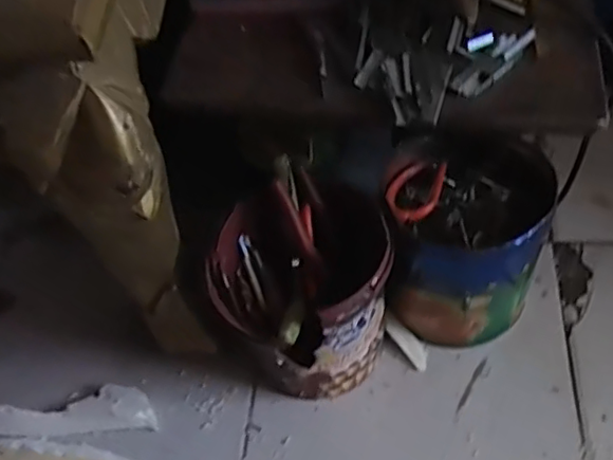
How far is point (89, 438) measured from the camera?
589mm

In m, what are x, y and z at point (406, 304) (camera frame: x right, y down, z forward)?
(0.093, 0.069, 0.609)

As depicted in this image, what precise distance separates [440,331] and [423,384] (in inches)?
2.05

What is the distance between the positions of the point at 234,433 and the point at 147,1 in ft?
1.180

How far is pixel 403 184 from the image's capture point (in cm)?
60.9

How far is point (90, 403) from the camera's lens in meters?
0.610

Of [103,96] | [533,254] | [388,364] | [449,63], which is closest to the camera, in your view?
[103,96]

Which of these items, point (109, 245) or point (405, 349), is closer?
point (109, 245)

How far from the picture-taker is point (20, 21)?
37.2 centimetres

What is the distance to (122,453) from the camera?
23.01 inches

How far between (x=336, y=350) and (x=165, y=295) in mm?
154

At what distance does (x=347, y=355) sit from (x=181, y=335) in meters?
0.149

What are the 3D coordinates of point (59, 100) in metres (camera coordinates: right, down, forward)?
(-0.139, -0.072, 0.397)

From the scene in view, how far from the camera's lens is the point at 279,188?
541 millimetres

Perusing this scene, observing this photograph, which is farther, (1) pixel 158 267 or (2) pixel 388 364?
(2) pixel 388 364

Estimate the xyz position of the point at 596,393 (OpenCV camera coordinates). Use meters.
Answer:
(0.266, 0.150, 0.576)

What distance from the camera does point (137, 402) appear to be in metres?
0.601

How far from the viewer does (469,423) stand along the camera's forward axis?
0.574m

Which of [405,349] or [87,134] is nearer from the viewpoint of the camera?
[87,134]

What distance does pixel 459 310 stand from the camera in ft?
1.890

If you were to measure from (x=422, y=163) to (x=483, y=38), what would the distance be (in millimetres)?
142

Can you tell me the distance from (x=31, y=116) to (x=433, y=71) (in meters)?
0.273

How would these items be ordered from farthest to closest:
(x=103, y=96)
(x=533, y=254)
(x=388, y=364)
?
(x=388, y=364) → (x=533, y=254) → (x=103, y=96)
